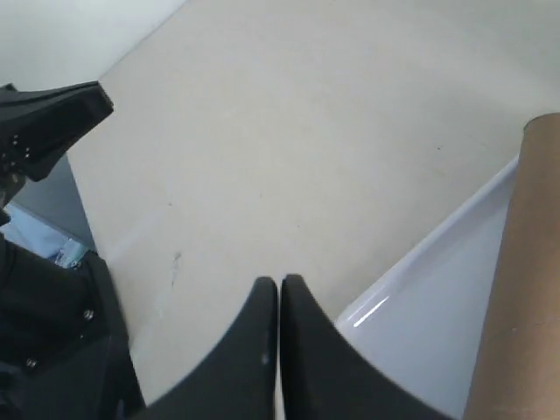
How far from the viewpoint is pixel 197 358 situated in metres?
0.372

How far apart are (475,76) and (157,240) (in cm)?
36.4

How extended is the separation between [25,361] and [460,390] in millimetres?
374

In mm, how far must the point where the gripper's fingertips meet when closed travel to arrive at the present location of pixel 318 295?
244

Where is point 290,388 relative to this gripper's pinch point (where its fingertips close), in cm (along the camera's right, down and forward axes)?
(0.3, 0.4, -4.0)

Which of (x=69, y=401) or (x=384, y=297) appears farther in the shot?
(x=69, y=401)

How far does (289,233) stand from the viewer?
404 millimetres

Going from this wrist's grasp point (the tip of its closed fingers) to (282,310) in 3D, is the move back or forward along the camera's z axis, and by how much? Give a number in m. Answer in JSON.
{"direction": "back", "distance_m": 0.021}

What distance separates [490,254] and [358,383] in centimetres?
28.2

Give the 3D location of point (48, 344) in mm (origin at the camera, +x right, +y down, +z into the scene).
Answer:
(-213, 141, 402)

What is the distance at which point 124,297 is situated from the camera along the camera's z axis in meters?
0.451

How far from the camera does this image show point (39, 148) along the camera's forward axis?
30.0 cm

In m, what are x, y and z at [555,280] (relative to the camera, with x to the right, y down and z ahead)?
(0.154, 0.049, 0.243)

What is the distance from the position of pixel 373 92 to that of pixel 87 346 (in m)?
0.375

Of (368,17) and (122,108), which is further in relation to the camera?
(122,108)

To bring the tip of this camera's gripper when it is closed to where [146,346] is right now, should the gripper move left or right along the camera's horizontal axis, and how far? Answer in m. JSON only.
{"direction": "left", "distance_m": 0.122}

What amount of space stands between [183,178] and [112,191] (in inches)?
4.53

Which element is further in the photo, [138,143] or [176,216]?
[138,143]

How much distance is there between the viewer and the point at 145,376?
15.14 inches

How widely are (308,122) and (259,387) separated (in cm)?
42.6

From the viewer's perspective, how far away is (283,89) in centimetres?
53.0

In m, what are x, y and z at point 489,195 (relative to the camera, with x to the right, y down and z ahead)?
(0.161, 0.003, 0.331)

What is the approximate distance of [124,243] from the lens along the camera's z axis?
499 mm

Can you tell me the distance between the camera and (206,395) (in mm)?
64

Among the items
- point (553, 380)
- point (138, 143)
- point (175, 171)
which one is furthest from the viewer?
point (138, 143)

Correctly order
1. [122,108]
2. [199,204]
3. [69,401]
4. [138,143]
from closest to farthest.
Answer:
[69,401] → [199,204] → [138,143] → [122,108]

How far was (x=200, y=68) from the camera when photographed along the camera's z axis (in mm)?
649
